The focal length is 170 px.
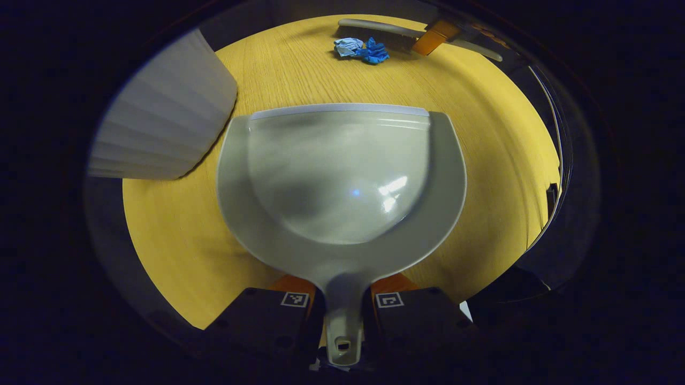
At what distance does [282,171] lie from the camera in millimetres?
129

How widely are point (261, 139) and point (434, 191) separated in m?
0.151

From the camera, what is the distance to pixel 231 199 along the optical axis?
110 mm

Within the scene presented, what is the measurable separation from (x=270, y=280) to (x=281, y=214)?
0.263ft

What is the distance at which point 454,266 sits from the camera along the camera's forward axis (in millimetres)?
136

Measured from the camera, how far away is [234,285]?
0.460 ft

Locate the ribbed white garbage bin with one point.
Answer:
(166, 133)

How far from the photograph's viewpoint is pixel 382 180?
13.1 centimetres

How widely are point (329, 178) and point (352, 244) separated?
6.1cm

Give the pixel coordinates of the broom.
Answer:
(374,32)

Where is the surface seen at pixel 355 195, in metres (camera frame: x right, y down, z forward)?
(0.010, -0.001, 0.131)

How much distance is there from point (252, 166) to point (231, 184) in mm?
27

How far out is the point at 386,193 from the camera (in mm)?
131

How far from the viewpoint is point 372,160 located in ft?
0.424

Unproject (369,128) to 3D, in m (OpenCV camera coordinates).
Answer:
(0.022, -0.062, 0.125)

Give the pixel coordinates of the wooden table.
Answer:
(176,256)

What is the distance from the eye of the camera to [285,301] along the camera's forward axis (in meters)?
0.066

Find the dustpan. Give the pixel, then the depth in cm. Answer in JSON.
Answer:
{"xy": [342, 176], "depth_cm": 13.0}
